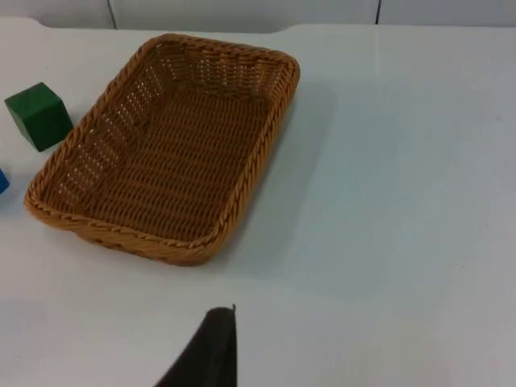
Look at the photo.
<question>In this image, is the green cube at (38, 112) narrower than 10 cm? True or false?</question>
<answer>true</answer>
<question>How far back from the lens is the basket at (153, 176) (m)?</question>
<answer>0.526</answer>
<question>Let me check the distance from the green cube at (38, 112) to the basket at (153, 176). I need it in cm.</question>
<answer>14.7</answer>
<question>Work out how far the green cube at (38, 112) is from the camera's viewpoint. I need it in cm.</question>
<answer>54.1</answer>
